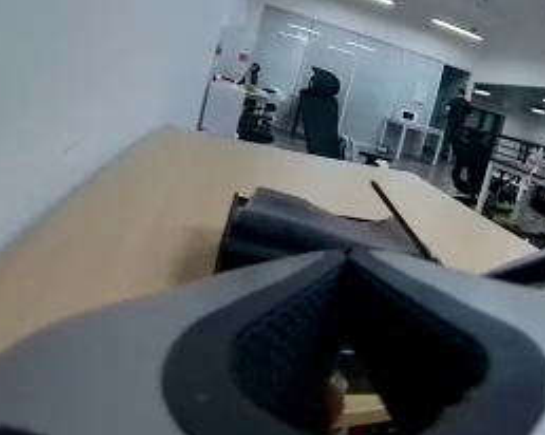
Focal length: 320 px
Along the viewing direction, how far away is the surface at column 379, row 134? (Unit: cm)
429.6

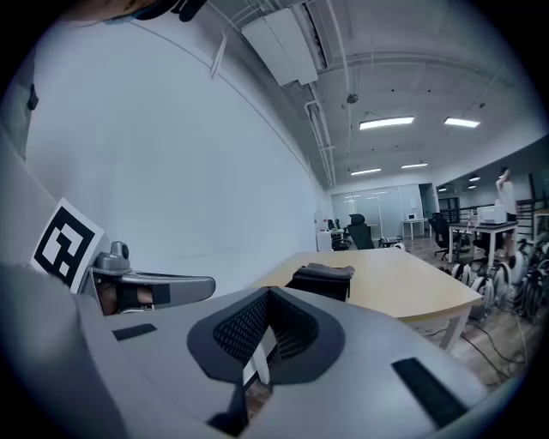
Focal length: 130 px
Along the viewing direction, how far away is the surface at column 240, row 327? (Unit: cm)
6.9

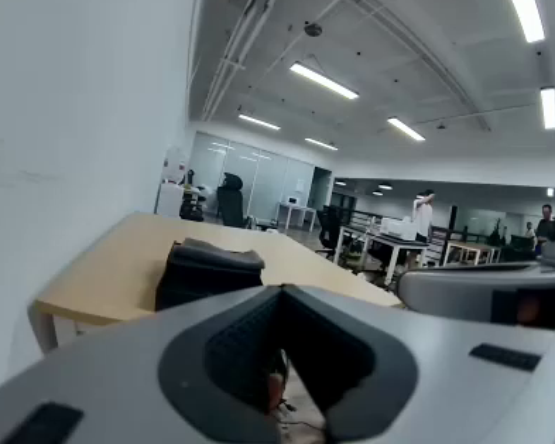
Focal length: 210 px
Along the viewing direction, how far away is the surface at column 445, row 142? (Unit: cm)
409.4

